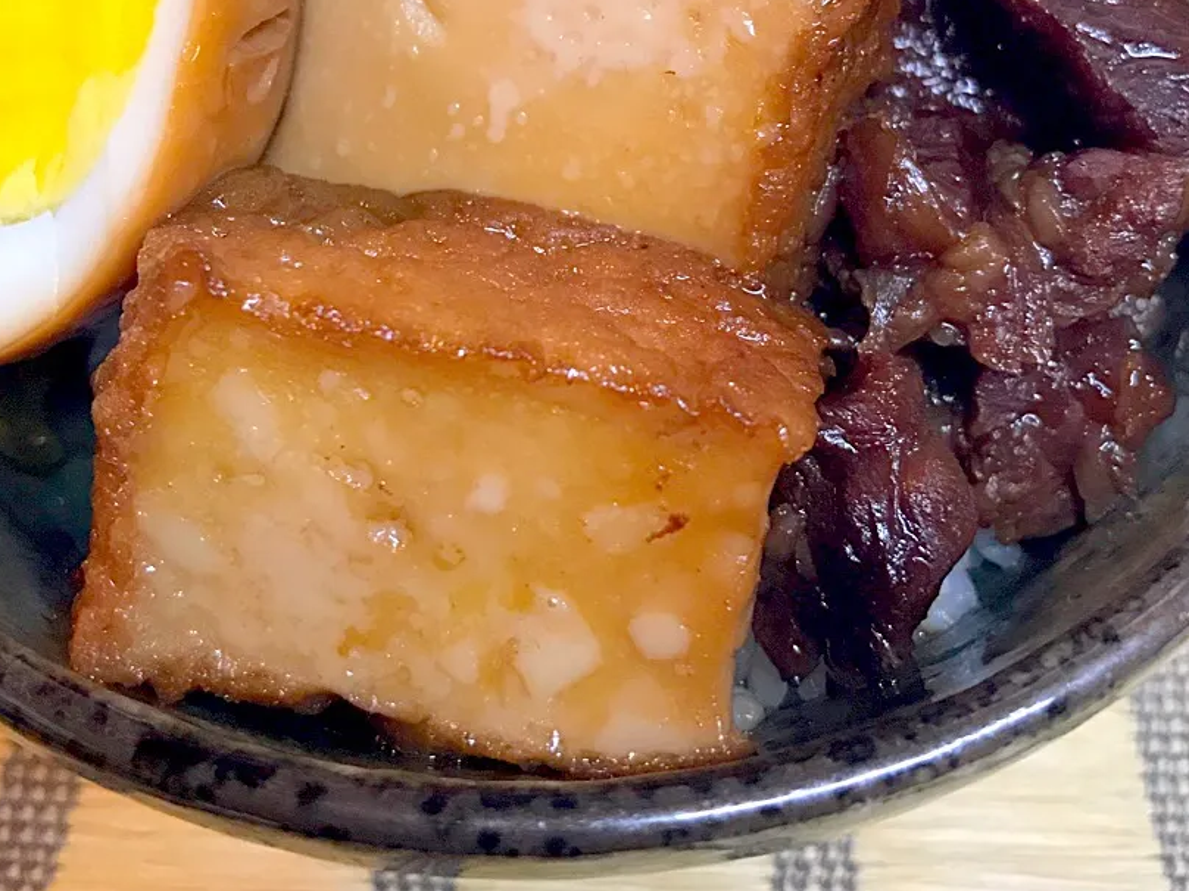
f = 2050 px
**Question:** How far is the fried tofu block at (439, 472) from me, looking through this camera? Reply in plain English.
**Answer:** Somewhere near 138 millimeters.

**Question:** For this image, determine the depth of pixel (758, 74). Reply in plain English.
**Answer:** It's 152 millimeters away.

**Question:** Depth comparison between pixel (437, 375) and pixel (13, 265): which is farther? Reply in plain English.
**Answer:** Pixel (13, 265) is the more distant one.

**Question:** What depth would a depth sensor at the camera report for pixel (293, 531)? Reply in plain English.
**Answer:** It's about 141 millimeters away.

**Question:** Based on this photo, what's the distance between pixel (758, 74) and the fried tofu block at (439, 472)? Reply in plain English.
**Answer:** My estimate is 38 millimeters.

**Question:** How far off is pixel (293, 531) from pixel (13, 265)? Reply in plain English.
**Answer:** It's about 34 millimeters.

